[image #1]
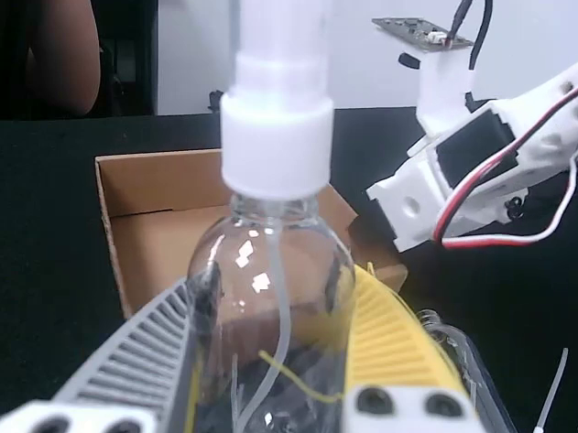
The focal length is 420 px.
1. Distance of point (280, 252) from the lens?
Approximately 9.5 centimeters.
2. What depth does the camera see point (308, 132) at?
Approximately 8.5 centimeters.
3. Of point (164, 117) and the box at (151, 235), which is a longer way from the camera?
Point (164, 117).
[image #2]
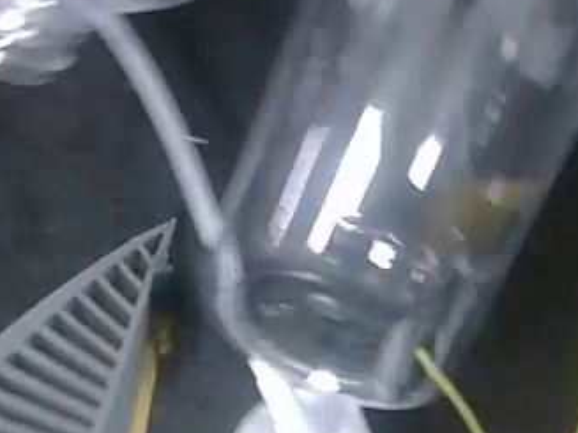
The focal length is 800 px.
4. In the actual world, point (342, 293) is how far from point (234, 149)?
Approximately 3.7 centimeters.
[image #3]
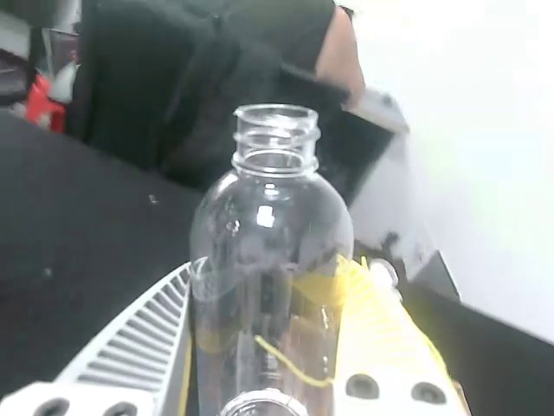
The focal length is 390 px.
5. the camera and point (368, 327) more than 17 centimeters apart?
No.
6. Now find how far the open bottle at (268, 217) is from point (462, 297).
Approximately 141.0 centimeters.
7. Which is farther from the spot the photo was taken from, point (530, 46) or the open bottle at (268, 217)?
Point (530, 46).
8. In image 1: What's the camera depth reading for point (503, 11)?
Approximately 72.1 centimeters.
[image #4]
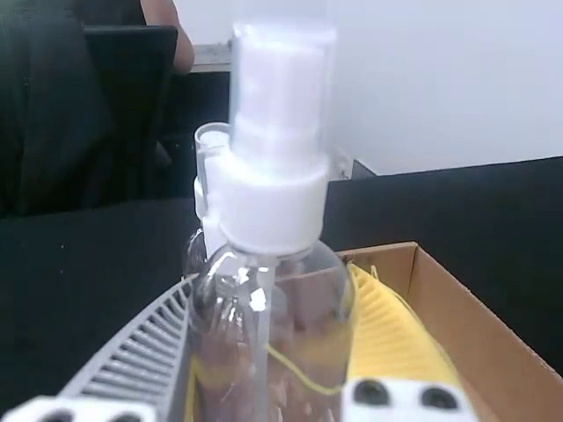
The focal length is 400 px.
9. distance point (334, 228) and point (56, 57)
Approximately 41.1 centimeters.
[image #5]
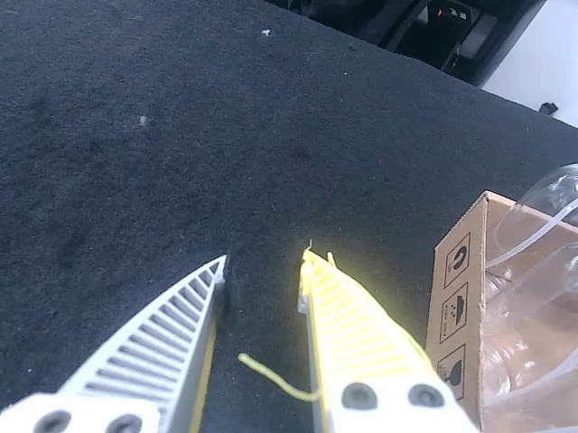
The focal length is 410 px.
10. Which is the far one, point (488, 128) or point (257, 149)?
Point (488, 128).
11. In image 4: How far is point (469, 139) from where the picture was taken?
Approximately 97.9 centimeters.
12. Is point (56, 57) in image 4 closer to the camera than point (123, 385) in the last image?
No.
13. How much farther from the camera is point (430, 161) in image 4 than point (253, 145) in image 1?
103.1 centimeters.
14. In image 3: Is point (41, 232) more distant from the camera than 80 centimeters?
No.
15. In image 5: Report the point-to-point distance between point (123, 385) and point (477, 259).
Approximately 16.5 centimeters.
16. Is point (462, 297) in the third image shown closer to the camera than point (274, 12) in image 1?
No.
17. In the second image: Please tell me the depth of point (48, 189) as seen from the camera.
Approximately 15.4 centimeters.
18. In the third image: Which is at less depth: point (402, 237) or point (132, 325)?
Point (132, 325).
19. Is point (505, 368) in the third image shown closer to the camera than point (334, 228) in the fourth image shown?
No.
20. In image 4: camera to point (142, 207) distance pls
Approximately 41.6 centimeters.
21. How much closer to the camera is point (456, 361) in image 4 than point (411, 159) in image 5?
6.8 centimeters.
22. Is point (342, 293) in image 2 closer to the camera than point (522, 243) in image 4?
Yes.
